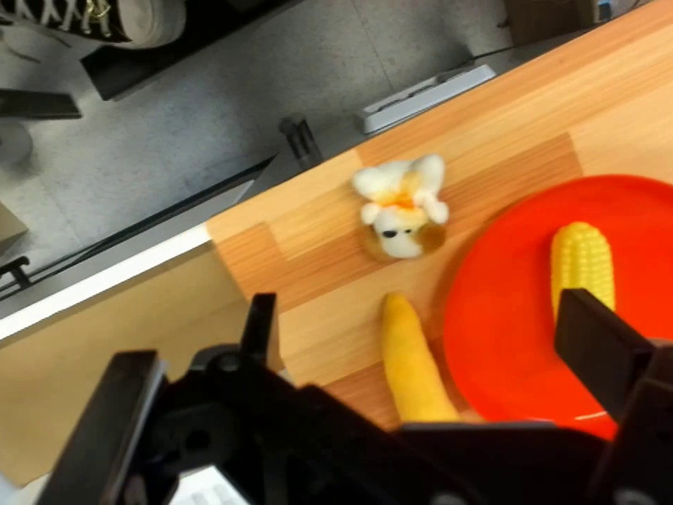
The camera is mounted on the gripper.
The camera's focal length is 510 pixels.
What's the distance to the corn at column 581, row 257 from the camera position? 29.7 cm.
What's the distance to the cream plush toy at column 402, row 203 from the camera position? 28.8 cm.
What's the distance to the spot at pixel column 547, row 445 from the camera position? 9.3 cm.
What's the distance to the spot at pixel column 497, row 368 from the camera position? 33.8 cm.
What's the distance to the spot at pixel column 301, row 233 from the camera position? 32.3 cm.
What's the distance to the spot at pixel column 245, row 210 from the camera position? 31.9 cm.
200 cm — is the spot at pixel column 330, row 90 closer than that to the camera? Yes.
